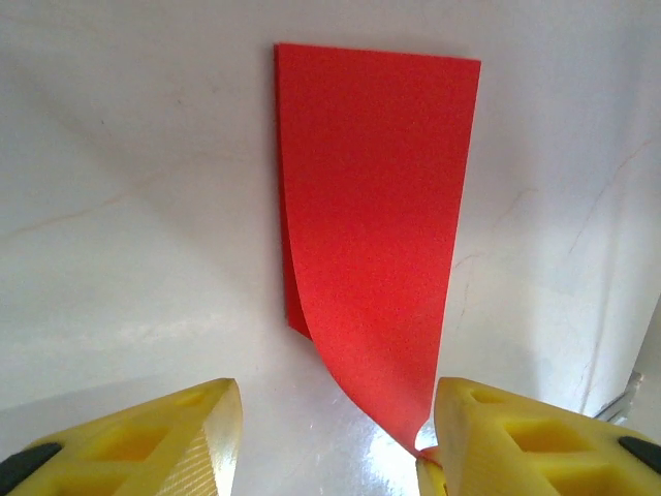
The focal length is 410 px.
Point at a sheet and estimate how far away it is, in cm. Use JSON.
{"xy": [372, 207], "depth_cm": 16.8}
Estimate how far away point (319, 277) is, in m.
0.16
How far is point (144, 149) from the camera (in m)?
0.11
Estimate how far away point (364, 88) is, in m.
0.15
